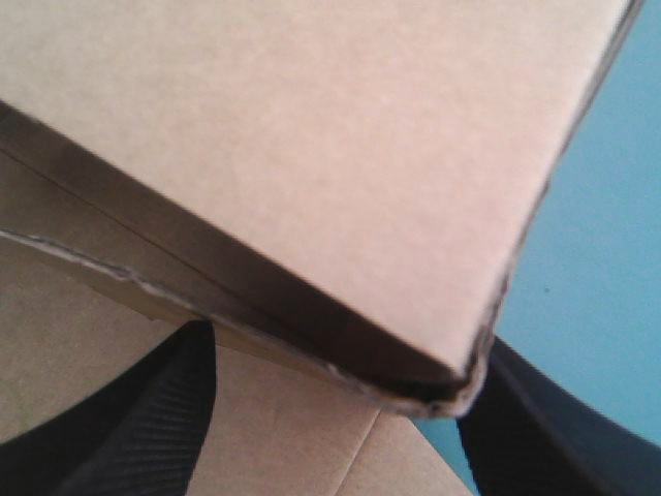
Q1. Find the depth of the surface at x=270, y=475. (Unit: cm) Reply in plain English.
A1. 23.6cm from the camera.

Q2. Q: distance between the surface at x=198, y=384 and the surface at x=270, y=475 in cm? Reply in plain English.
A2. Somewhere around 15.2cm.

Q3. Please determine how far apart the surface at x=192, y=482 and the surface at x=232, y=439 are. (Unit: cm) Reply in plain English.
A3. Somewhere around 2.5cm.

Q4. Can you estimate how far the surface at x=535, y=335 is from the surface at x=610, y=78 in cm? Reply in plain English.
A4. Estimated: 14.9cm.

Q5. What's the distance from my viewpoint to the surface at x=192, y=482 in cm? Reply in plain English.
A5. Approximately 23.8cm.

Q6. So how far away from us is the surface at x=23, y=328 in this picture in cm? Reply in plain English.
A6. I'd say 26.7cm.

